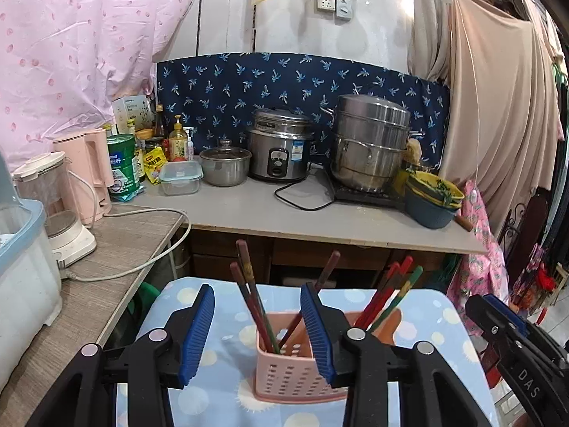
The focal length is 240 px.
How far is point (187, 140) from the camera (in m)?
0.957
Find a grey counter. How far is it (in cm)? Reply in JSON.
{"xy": [294, 222], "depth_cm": 67.1}
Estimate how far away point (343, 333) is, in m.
0.074
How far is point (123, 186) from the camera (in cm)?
69.3
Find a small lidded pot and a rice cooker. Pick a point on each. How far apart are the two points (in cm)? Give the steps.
Small lidded pot: pixel (224, 164), depth ≈ 80.8 cm
Rice cooker: pixel (278, 147), depth ≈ 81.5 cm
Offset across the image ≈ 19.9 cm
Depth offset = 81.5 − 80.8 = 0.7 cm
Distance = √(offset across the image² + depth offset²) = √(19.9² + 0.7²) = 19.9 cm
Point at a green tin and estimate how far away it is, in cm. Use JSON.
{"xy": [124, 166], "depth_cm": 66.5}
